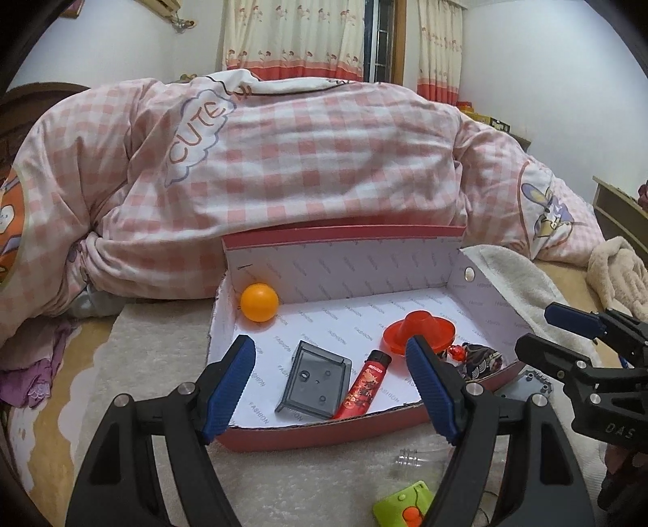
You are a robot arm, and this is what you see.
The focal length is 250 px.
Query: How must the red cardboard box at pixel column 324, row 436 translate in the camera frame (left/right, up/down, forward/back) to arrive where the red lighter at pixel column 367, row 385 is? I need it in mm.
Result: 33 millimeters right / 17 millimeters up / 44 millimeters forward
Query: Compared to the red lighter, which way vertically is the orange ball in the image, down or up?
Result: up
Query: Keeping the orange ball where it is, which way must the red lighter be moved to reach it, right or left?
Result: left
